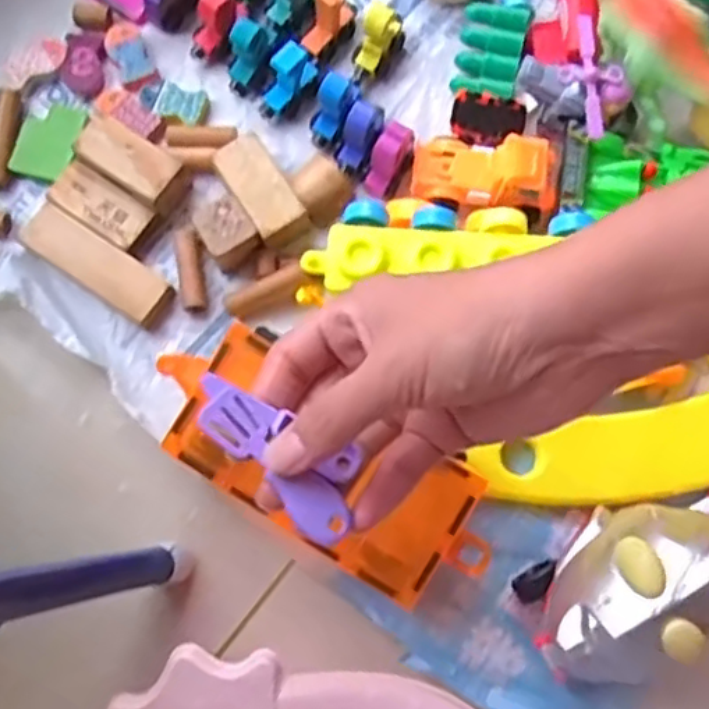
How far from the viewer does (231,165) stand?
461 mm

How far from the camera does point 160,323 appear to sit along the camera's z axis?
0.466 m

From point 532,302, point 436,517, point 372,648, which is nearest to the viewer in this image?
point 532,302

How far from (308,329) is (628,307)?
116 mm

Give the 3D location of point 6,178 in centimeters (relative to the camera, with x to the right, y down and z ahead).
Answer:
(-20.6, -10.4, 47.6)

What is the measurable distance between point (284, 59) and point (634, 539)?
32.0 cm

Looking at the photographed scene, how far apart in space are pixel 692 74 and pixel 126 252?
13.05 inches

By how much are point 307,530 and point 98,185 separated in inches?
10.88

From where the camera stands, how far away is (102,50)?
49.6cm

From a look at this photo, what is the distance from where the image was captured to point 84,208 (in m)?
0.466

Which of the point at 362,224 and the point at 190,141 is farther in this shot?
the point at 190,141

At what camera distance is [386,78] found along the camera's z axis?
1.642ft

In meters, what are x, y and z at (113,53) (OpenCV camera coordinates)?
(-0.148, -0.185, 0.491)

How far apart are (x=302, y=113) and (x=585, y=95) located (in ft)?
0.551

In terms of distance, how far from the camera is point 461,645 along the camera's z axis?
428 mm

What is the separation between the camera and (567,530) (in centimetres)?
44.2

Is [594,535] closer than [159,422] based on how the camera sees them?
Yes

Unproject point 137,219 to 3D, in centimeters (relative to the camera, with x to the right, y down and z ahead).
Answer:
(-12.6, -7.9, 46.7)

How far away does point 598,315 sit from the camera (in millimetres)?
251

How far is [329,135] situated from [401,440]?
0.239 metres

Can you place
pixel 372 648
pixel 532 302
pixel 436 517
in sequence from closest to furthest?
pixel 532 302 → pixel 436 517 → pixel 372 648

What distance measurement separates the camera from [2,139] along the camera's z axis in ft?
1.562

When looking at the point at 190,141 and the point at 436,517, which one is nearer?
the point at 436,517
